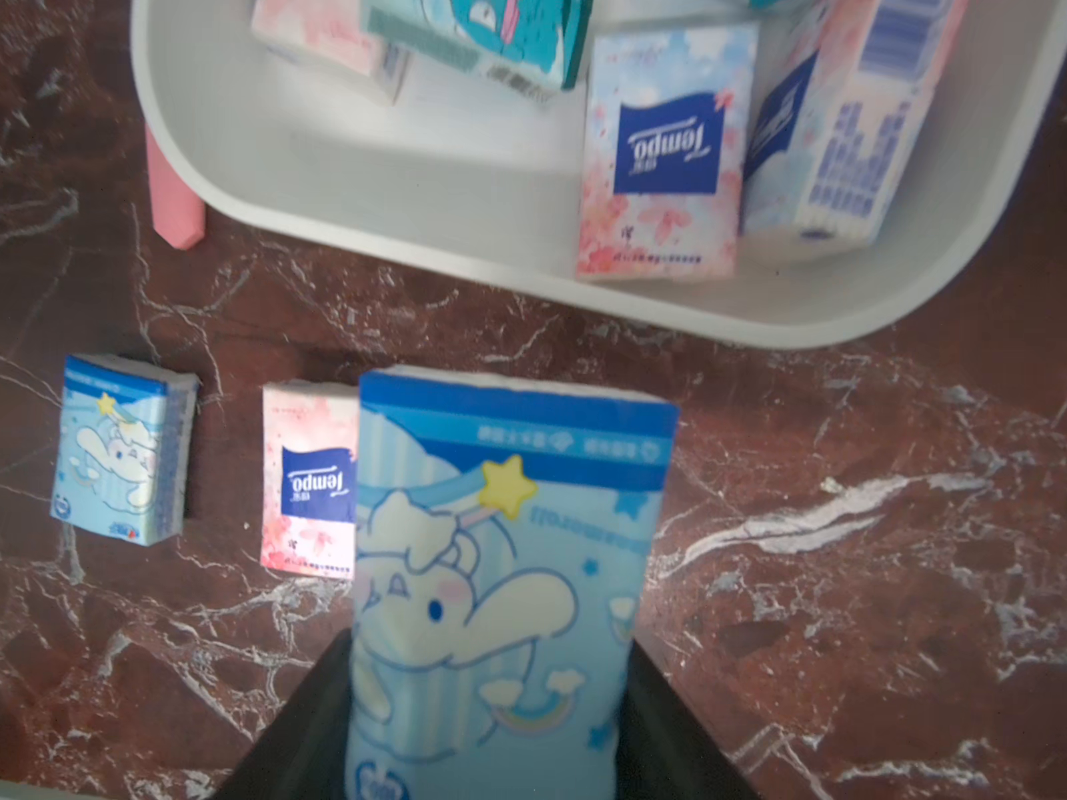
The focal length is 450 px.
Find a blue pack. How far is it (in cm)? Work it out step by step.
Location: (501, 526)
Endpoints: (353, 581), (640, 598)
Span in the image = √((640 − 353)² + (598 − 581)²) = 288 px
Real span ≈ 4.7 cm
Depth = focal length × real span / span in the image = 450 × 4.7 / 288 = 7.3 cm
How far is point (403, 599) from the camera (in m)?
0.07
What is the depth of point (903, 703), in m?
0.19
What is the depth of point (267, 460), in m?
0.19
